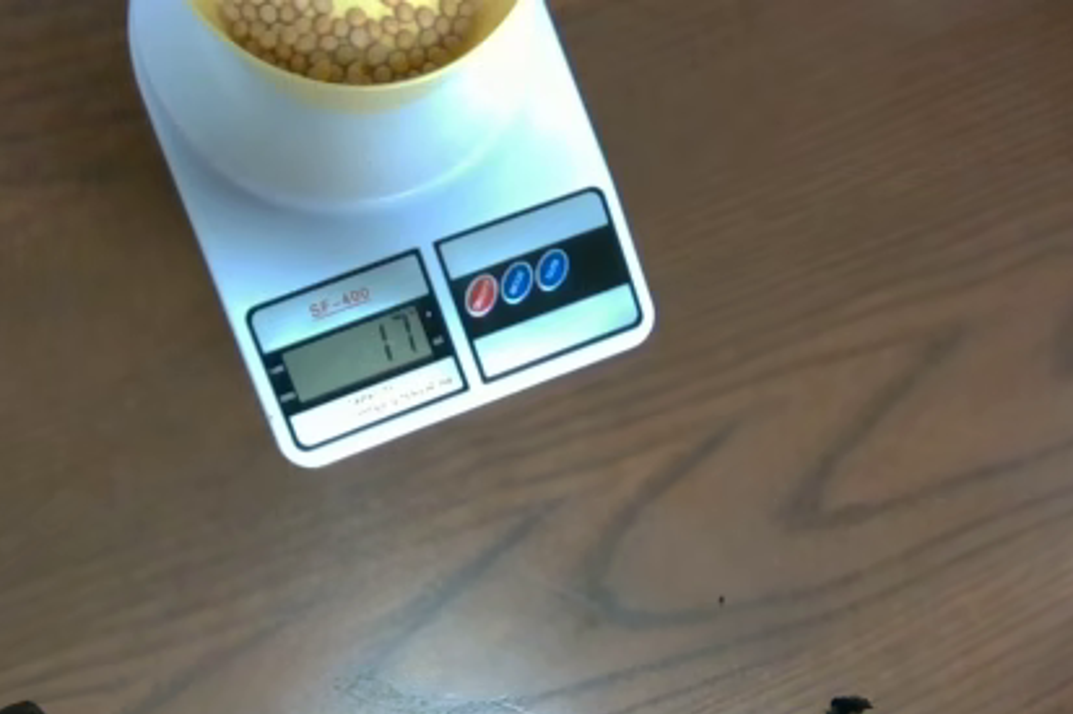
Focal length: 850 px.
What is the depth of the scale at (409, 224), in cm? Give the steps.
Real size ~ 15.0 cm
Edge pixels: (201, 244), (580, 101)
Size in the image = sqrt((580 - 201)**2 + (244 - 101)**2) = 405 px
Depth = focal length * real size / size in the image = 850 * 15.0 / 405 = 31.5 cm
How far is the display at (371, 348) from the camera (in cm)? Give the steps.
Real size ~ 5.0 cm
Edge pixels: (293, 378), (422, 330)
Size in the image = sqrt((422 - 293)**2 + (378 - 330)**2) = 138 px
Depth = focal length * real size / size in the image = 850 * 5.0 / 138 = 30.8 cm
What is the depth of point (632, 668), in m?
0.336
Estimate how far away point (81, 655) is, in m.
0.314
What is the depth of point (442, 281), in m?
0.311
